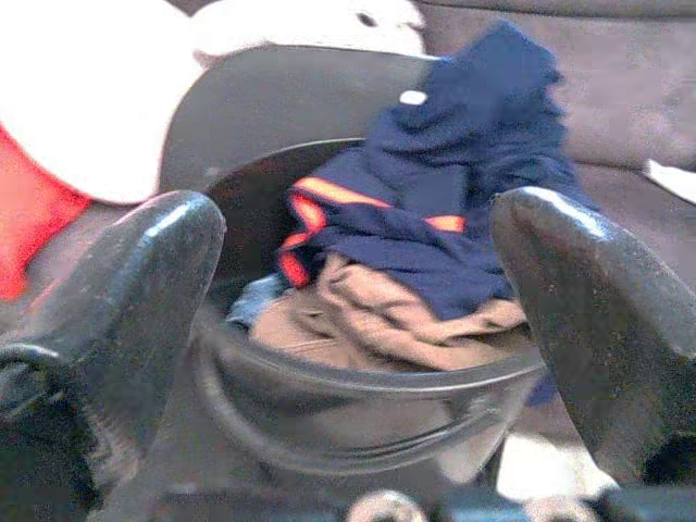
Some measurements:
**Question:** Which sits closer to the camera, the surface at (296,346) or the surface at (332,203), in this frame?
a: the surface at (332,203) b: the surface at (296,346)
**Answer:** b

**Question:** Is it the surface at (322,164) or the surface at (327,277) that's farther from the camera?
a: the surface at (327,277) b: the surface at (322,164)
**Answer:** b

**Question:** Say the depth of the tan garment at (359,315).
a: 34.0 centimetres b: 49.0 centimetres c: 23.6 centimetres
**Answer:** a

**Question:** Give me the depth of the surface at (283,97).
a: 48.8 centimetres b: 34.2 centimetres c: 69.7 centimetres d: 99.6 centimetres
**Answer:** a

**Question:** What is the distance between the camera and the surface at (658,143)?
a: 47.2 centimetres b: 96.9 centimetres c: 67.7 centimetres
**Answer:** b

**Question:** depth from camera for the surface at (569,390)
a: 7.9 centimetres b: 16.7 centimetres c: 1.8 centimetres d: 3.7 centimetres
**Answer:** a

